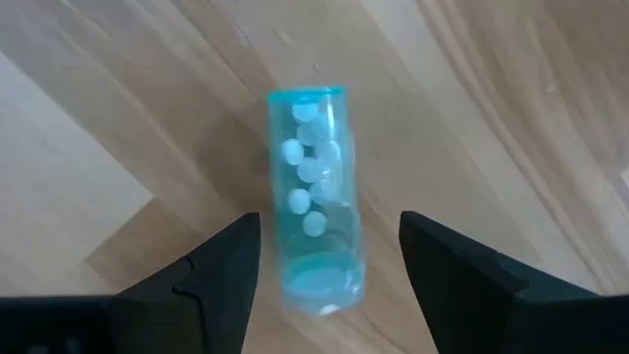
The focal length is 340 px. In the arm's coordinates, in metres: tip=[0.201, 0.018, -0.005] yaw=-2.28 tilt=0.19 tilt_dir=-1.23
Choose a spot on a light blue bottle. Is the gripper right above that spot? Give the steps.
Light blue bottle: at (315, 224)
Spot straight below the gripper: (336, 225)
Gap right in the picture ≈ -0.008 m
Gap up in the picture ≈ 0.003 m
Picture right, in the arm's axes = (cos(yaw), sin(yaw)) = (cos(-2.28), sin(-2.28)) = (-0.651, -0.759)
Picture up, in the arm's axes = (-sin(yaw), cos(yaw)) = (0.759, -0.651)
Move = gap right × picture right + gap up × picture up = -0.008 × (-0.651, -0.759) + 0.003 × (0.759, -0.651) = (0.007, 0.004) m
Goal = tip + move = (0.201, 0.018) + (0.007, 0.004) = (0.208, 0.022) m
Distance to move = √(0.007² + 0.004²) = 0.008 m
Lined up (within 0.02 m)? 0.008 < 0.02, so yes
